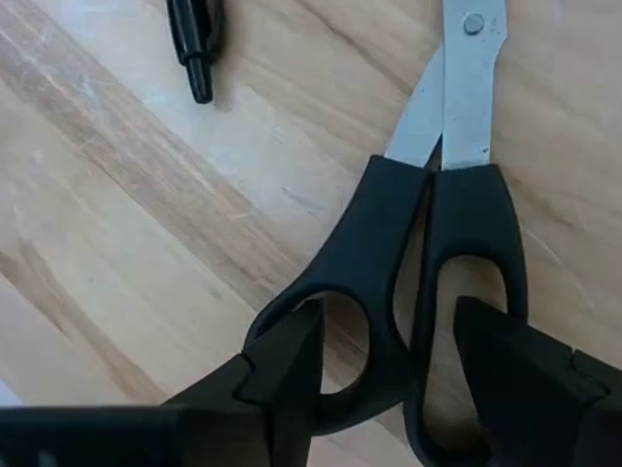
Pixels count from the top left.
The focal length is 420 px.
Q1. Need depth of point (521, 382) from the camera. Measure in mm.
A1. About 71 mm

Q2. How far is point (550, 308) from me, looking through this camera in mm?
A2. About 85 mm

Q3. Let me know the depth of point (507, 256). Measure in mm.
A3. About 83 mm

Q4. I'd like the distance from the camera to point (518, 446). Measure in mm.
A4. About 72 mm

